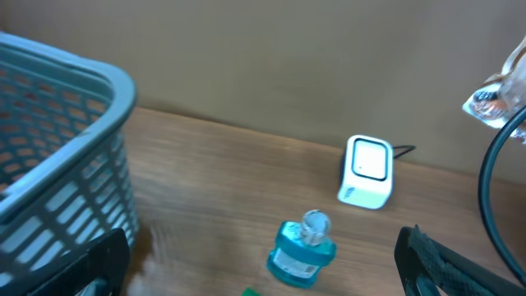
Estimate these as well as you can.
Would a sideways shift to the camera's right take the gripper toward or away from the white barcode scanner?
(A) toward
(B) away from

(A) toward

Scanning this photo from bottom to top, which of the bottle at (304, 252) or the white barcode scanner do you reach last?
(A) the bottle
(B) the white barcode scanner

(B) the white barcode scanner

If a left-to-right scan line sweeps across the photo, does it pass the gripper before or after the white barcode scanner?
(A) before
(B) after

(A) before

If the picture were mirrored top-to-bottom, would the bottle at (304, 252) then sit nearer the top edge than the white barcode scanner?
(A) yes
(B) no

(A) yes

